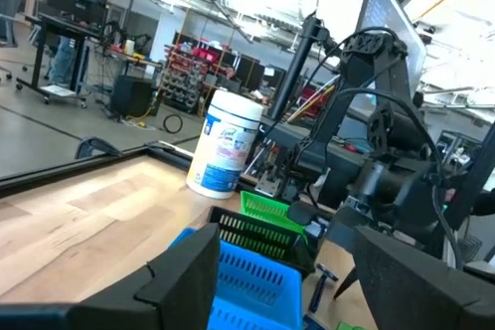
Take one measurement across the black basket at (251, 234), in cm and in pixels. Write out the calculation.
Actual size ≈ 17.4 cm
Edge pixels: (209, 212), (313, 262)
Apparent size = √((313 − 209)² + (262 − 212)²) = 115 px
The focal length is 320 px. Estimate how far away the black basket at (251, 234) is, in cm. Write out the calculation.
Distance = focal length × actual size / apparent size = 320 × 17.4 / 115 = 48.4 cm
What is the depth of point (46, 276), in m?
0.33
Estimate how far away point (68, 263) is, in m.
0.36
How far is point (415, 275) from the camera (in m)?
0.07
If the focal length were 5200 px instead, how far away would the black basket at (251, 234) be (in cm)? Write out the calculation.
Distance = focal length × actual size / apparent size = 5200 × 17.4 / 115 = 786.8 cm
